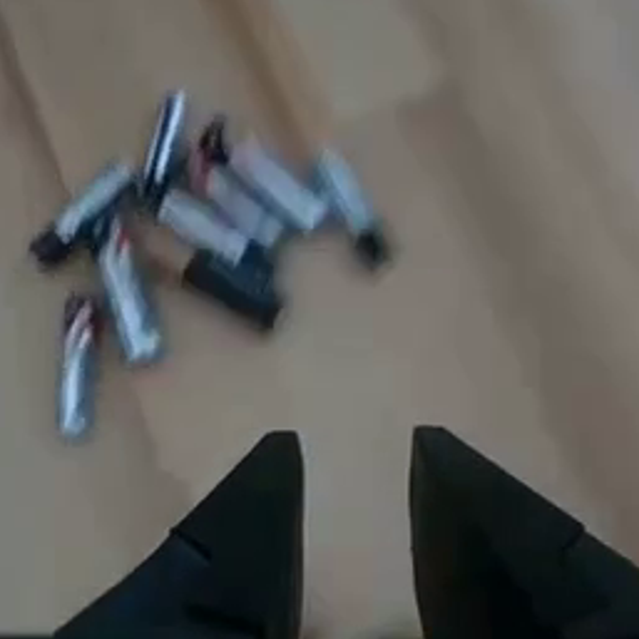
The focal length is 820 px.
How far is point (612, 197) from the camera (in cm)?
26.4
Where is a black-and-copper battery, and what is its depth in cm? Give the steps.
Pixel: (80, 329)
Opposite edges: (73, 439), (84, 295)
Span in the image = √((84 − 73)² + (439 − 295)²) = 144 px
Actual span ≈ 4.5 cm
Distance = focal length × actual span / span in the image = 820 × 4.5 / 144 = 25.6 cm
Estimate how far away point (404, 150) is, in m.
0.272
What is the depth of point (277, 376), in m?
0.252
